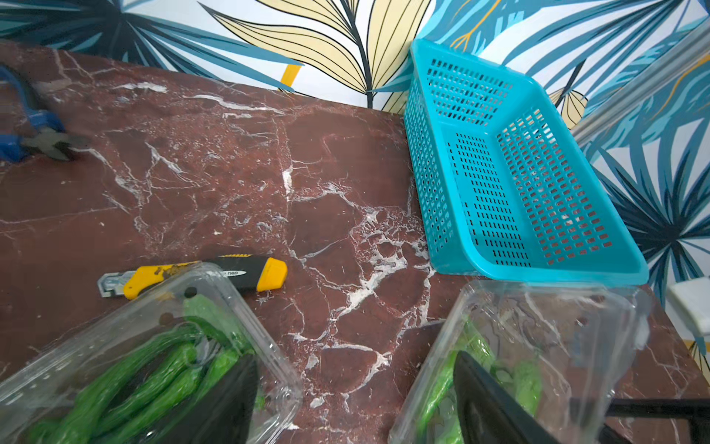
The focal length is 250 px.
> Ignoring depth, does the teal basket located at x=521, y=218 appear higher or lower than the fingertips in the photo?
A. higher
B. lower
A.
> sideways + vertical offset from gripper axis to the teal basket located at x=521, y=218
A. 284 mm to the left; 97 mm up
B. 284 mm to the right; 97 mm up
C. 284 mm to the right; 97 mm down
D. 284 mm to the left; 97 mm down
C.
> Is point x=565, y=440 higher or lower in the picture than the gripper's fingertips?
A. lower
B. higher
A.
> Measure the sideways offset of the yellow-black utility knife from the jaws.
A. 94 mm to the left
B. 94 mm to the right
A.
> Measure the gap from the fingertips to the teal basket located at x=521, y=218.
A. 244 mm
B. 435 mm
B.
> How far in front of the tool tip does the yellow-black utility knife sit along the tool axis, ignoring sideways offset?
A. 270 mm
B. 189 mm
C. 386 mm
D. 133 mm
D.
